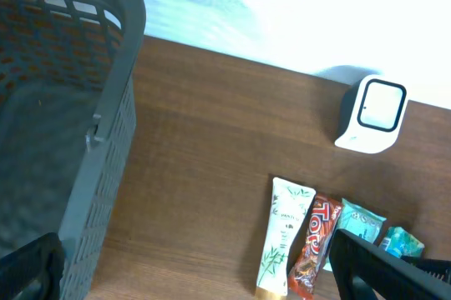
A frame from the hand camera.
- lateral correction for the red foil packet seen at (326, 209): Right.
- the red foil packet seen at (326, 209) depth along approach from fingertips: 31.0 cm.
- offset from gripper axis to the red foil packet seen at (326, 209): Right: 22.3 cm / down: 22.8 cm.
